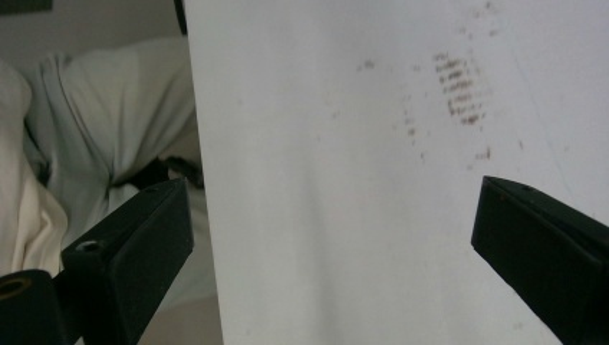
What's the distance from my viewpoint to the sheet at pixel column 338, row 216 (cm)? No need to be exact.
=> 26 cm
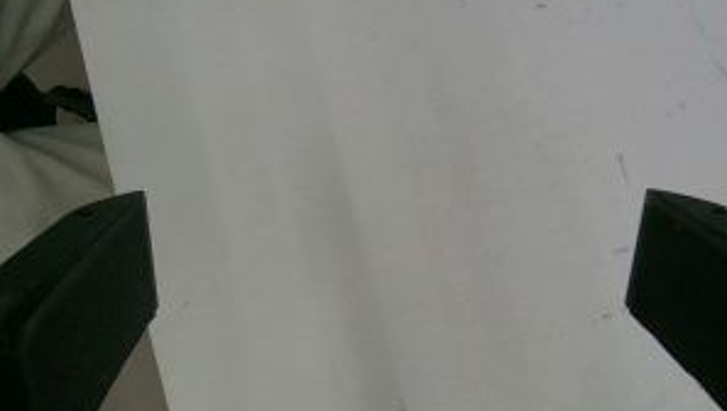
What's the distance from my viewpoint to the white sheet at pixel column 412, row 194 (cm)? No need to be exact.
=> 25 cm
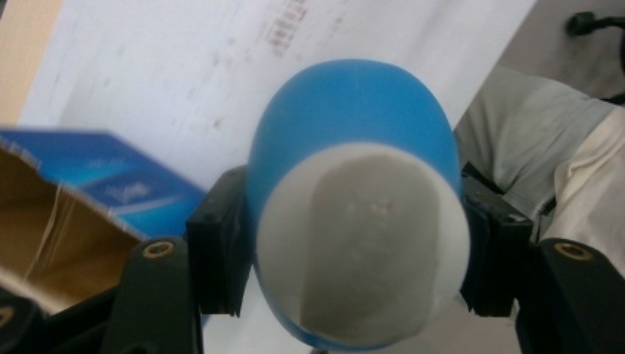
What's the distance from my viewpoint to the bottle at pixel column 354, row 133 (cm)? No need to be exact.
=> 7 cm
